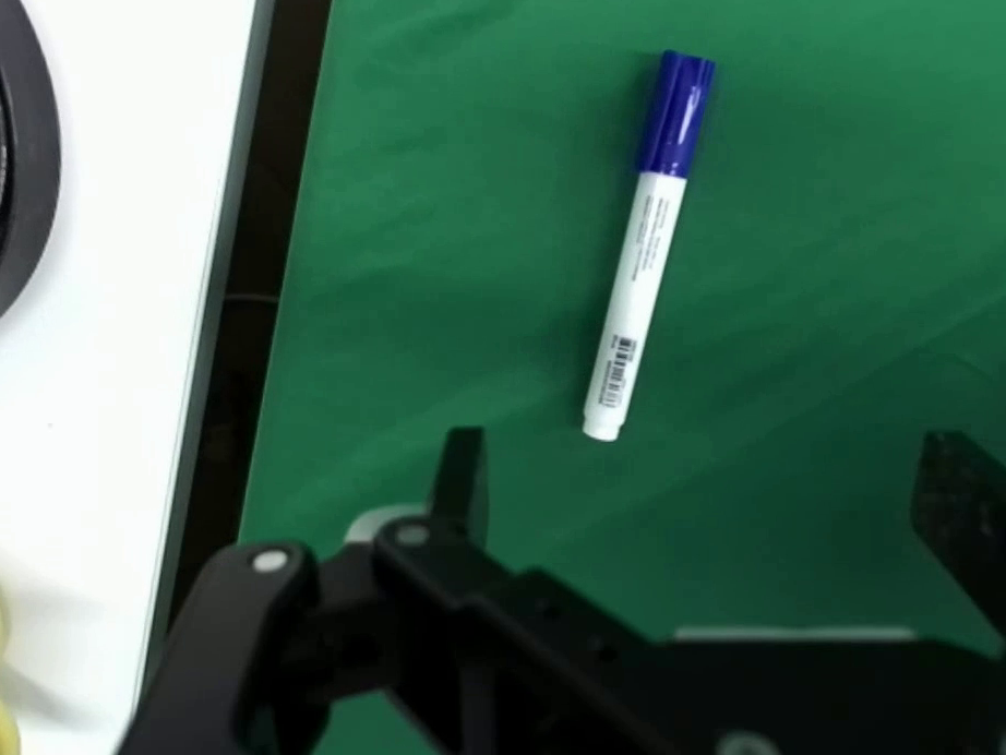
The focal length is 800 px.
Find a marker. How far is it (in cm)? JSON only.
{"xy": [646, 248], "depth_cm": 26.3}
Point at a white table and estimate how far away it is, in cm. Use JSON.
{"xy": [116, 406], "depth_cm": 31.5}
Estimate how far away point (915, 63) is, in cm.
26.5
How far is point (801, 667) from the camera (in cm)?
9.2
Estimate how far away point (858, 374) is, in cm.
29.4
